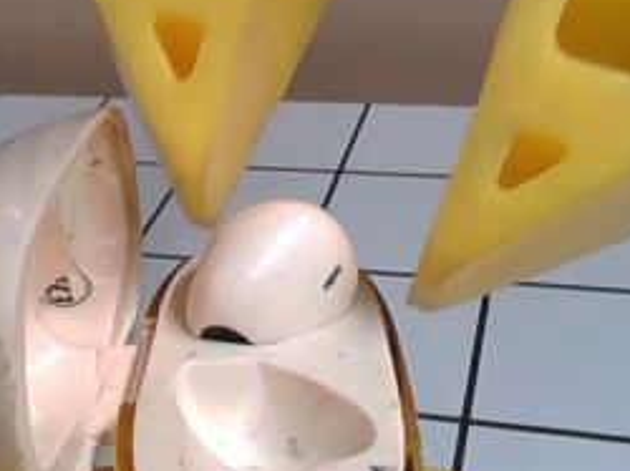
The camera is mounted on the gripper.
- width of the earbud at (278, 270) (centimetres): 1.5
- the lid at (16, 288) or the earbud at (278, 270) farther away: earbud
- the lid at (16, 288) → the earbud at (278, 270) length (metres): 0.031
